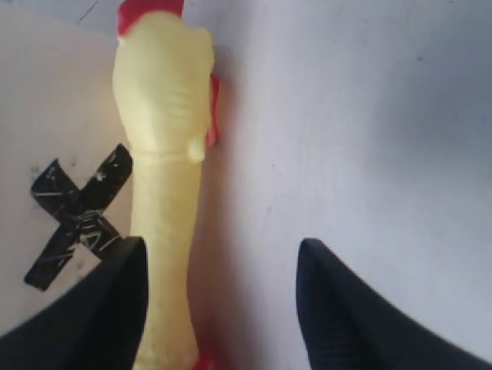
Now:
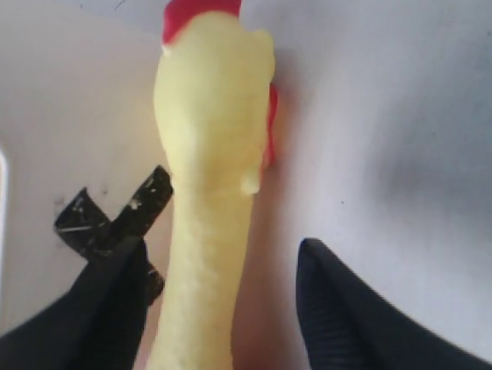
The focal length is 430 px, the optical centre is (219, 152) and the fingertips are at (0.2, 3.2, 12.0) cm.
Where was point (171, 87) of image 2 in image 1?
[127, 71]
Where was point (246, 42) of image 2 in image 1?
[188, 36]
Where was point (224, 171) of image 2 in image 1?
[174, 140]
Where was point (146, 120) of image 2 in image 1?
[107, 105]
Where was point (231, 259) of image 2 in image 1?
[185, 215]
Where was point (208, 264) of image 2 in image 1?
[164, 219]
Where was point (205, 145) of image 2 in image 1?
[157, 117]
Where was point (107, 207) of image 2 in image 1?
[76, 177]
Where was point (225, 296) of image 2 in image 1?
[180, 246]
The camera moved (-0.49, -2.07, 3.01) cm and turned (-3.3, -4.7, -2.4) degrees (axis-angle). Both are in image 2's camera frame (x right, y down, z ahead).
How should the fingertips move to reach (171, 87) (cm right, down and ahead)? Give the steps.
In image 1: (127, 71)
Lens distortion: small
With the camera's turn undone = (127, 71) rotated by (3.3, 4.7, 2.4) degrees = (166, 43)
Parallax in y = 43 − 87 = -44 px
Pixels from centre = 43 − 152 = -109 px
Depth = (focal length × move down − pixels from centre × move ahead) / parallax = (430 × (-2.07) − (-109) × 3.01) / (-44) = (-890.1 − (-328.09)) / (-44) = -562.01 / (-44) = 12.8 cm
Right of the camera = (x − centre x) × depth / focal length = (171 − 219) × 12.8 / 430 = -1.4 cm
Down from the camera = (y − centre y) × depth / focal length = (87 − 152) × 12.8 / 430 = -1.9 cm
Offset = (right, down, depth) − fingertips = (-1.4, -1.9, 12.8) − (0.2, 3.2, 12.0) = (-1.6, -5.1, 0.8) cm
Would closing now pinch that exact spot? no
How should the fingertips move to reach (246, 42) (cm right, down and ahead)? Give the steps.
In image 1: (188, 36)
Lens distortion: small
With the camera's turn undone = (188, 36) rotated by (3.3, 4.7, 2.4) degrees = (229, 9)
Parallax in y = 9 − 42 = -33 px
Pixels from centre = 9 − 152 = -143 px
Depth = (focal length × move down − pixels from centre × move ahead) / parallax = (430 × (-2.07) − (-143) × 3.01) / (-33) = (-890.1 − (-430.43)) / (-33) = -459.67 / (-33) = 13.9 cm
Right of the camera = (x − centre x) × depth / focal length = (246 − 219) × 13.9 / 430 = 0.9 cm
Down from the camera = (y − centre y) × depth / focal length = (42 − 152) × 13.9 / 430 = -3.6 cm
Offset = (right, down, depth) − fingertips = (0.9, -3.6, 13.9) − (0.2, 3.2, 12.0) = (0.7, -6.8, 1.9) cm
Would closing now pinch that exact spot? no
